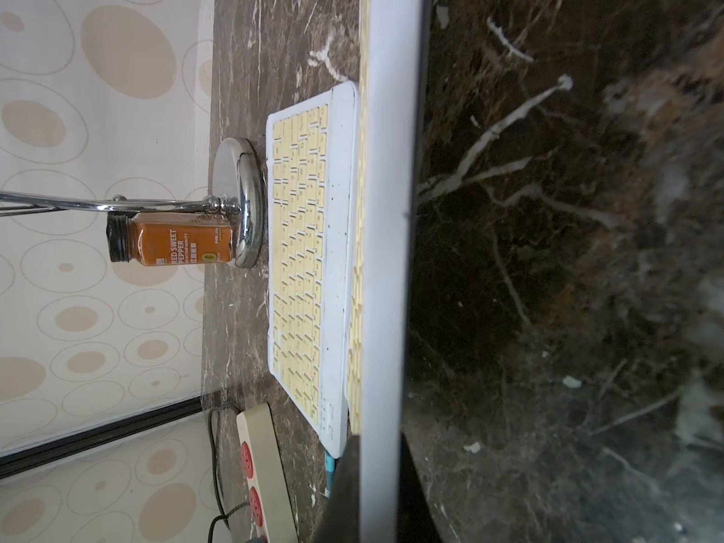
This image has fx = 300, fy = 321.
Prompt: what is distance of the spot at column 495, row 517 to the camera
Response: ~5.1 inches

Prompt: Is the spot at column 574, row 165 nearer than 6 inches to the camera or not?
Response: yes

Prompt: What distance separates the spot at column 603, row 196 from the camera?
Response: ~3.5 inches

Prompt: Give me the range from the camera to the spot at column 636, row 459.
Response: ~3.5 inches

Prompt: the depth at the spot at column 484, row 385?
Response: ~5.1 inches

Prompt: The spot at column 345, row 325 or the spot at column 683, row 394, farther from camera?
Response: the spot at column 345, row 325

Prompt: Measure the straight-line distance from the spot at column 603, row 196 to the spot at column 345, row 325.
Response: ~6.1 inches

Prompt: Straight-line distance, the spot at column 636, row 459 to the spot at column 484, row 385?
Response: ~2.0 inches

